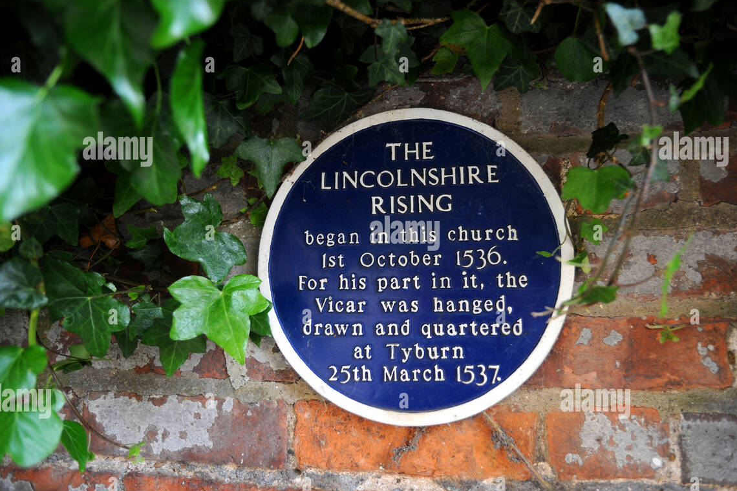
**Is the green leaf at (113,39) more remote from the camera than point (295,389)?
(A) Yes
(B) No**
B

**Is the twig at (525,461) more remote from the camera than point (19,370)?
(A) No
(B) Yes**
B

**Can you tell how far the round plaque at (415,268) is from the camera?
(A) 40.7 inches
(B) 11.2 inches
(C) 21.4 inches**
C

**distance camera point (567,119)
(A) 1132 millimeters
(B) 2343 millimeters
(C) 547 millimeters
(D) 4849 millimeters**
C

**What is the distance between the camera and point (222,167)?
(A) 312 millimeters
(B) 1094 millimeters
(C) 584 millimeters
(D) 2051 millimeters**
C

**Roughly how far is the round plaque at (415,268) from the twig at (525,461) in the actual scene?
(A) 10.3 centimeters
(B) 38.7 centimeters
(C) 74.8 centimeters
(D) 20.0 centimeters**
D

